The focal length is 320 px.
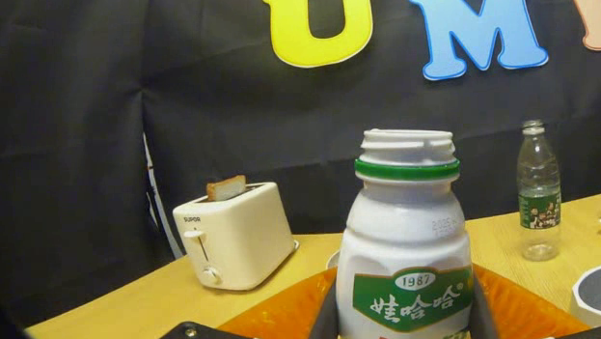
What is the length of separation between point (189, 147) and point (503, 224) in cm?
85.8

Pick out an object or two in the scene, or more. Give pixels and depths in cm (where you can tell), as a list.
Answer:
- clear water bottle [537, 195]
- toaster [234, 236]: 44.7 cm

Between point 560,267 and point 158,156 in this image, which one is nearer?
point 560,267

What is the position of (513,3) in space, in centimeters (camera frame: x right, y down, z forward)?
(53.5, -52.2, 59.4)

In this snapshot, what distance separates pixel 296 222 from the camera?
85.1 cm

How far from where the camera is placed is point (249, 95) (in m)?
0.852

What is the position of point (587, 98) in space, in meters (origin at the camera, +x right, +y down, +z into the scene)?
(0.735, -0.212, 0.557)

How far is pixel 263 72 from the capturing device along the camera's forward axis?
83.4 cm

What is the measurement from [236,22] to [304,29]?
0.226 metres

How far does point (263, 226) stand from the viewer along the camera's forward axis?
0.522m

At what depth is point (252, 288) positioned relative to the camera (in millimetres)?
452

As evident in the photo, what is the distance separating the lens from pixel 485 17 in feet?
2.072

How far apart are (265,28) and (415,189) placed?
34.30 inches

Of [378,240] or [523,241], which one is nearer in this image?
[378,240]

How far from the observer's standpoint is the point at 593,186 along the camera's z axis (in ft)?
1.904

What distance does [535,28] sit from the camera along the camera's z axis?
0.584 meters

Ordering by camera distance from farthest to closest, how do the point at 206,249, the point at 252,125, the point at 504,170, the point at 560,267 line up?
the point at 252,125, the point at 504,170, the point at 206,249, the point at 560,267

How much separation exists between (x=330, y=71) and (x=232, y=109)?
0.977ft
